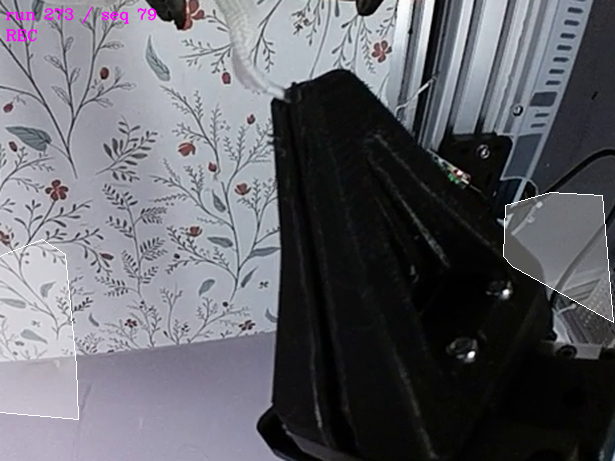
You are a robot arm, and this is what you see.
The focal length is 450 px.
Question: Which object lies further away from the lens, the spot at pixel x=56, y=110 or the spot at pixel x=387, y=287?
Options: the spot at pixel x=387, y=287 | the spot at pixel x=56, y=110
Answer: the spot at pixel x=56, y=110

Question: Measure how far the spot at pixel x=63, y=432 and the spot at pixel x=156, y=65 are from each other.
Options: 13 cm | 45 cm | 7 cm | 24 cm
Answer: 45 cm

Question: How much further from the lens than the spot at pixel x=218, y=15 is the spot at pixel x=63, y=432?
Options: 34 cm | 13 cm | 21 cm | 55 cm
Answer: 21 cm

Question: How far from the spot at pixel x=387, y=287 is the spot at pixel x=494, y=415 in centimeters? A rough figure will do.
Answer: 4 cm

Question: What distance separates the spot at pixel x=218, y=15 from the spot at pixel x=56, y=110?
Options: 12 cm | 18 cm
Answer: 12 cm

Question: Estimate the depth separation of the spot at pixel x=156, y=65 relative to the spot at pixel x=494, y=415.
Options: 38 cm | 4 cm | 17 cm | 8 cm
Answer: 17 cm

